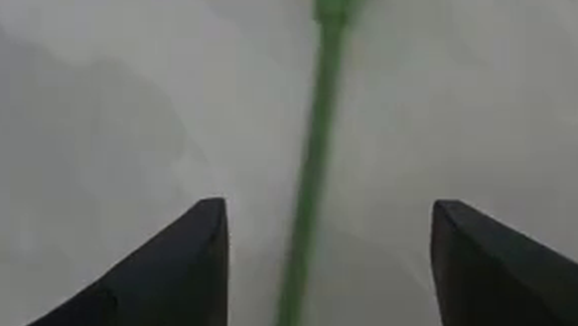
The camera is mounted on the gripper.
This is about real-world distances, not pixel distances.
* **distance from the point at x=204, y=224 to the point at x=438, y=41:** 7.8cm.
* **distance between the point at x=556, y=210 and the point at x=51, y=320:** 10.7cm.
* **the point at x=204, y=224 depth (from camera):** 9.4cm.
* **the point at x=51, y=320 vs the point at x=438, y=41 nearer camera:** The point at x=51, y=320.
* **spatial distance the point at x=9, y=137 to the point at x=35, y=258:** 3.3cm.
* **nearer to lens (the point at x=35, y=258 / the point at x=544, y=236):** The point at x=544, y=236.
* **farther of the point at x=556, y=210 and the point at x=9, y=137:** The point at x=9, y=137.
